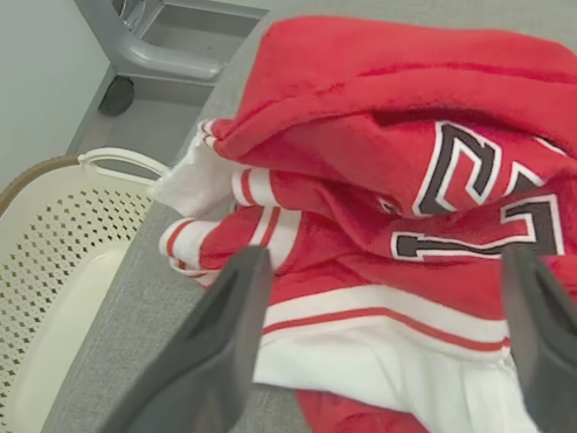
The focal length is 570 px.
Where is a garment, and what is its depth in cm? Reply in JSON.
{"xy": [407, 155], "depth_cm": 17.9}
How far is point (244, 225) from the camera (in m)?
0.251
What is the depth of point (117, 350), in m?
0.303
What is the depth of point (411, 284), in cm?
20.9
